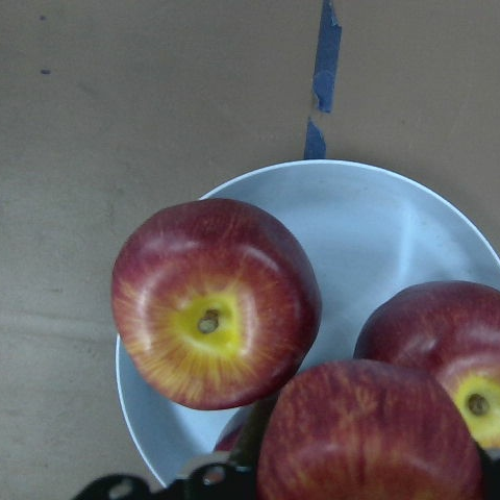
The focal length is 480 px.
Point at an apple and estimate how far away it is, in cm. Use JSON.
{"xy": [216, 301], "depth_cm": 16.0}
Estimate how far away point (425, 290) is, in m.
0.190
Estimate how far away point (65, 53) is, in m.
0.219
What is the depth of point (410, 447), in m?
0.119
